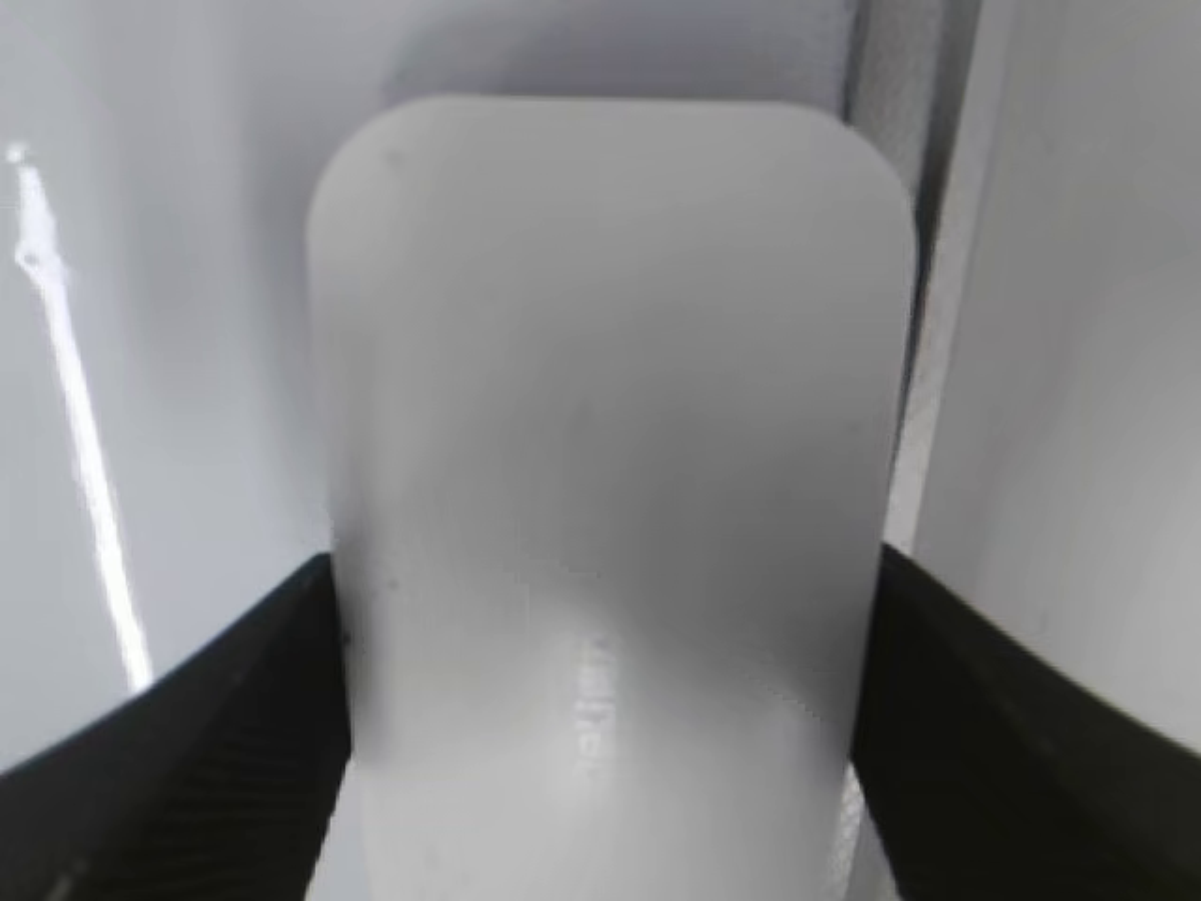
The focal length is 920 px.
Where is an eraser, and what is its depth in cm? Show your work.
Position in the image: (601, 376)
Endpoints: (333, 499), (886, 499)
Size in pixels = 886 − 333 = 553 px
Real size ≈ 5.9 cm
Depth = focal length × real size ÷ size in pixels = 920 × 5.9 ÷ 553 = 9.8 cm
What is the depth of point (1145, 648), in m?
0.15
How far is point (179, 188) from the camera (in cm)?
13.0
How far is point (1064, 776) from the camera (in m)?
0.07
